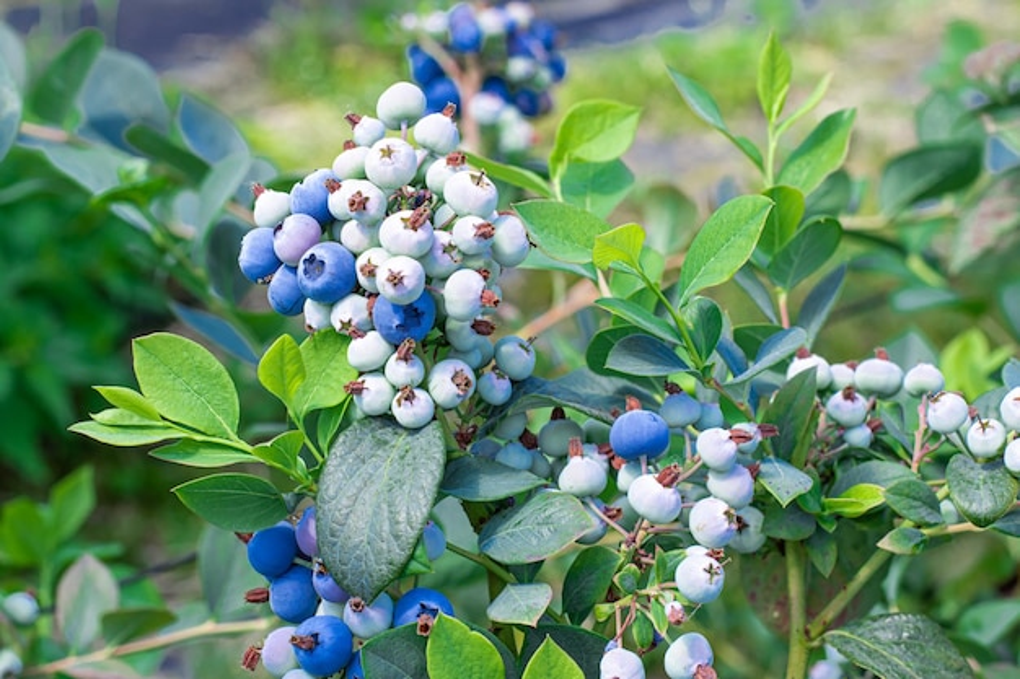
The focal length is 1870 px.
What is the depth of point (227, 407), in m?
0.478
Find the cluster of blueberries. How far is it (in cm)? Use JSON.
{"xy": [398, 261], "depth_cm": 43.6}
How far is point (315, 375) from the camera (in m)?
0.473
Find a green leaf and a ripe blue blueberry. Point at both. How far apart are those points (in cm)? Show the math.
Green leaf: pixel (377, 500), depth ≈ 44.4 cm
Ripe blue blueberry: pixel (639, 433), depth ≈ 46.2 cm
Offset in the image plane ≈ 6.5 cm
Depth offset = 46.2 − 44.4 = 1.8 cm
Distance = √(offset in the image plane² + depth offset²) = √(6.5² + 1.8²) = 6.7 cm
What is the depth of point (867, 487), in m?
0.488
